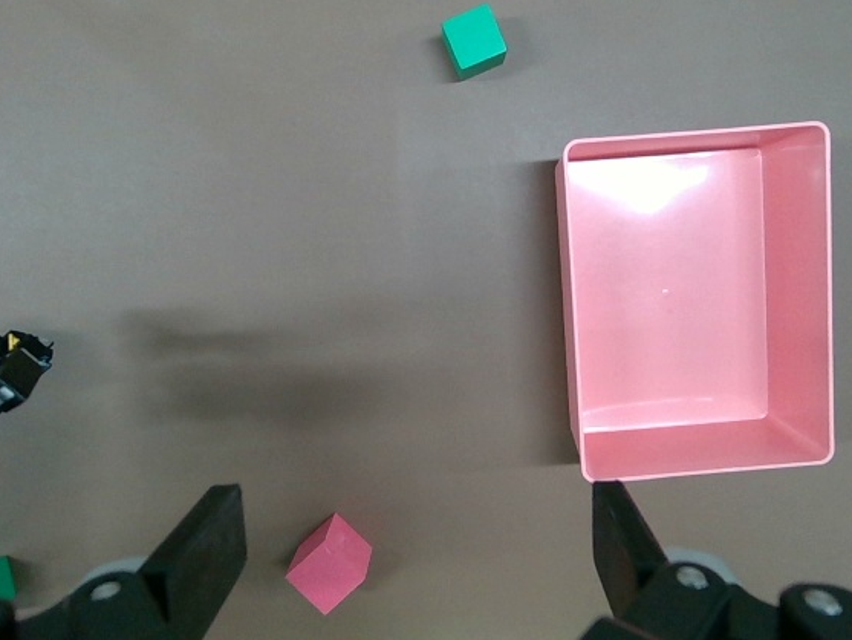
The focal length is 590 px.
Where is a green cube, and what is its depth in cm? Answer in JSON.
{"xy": [473, 35], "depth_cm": 57.3}
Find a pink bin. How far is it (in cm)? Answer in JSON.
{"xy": [696, 233], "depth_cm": 63.0}
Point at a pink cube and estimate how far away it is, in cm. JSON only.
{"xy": [329, 564], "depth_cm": 60.4}
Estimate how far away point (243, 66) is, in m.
0.613
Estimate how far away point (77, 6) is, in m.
0.604
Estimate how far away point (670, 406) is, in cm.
65.0
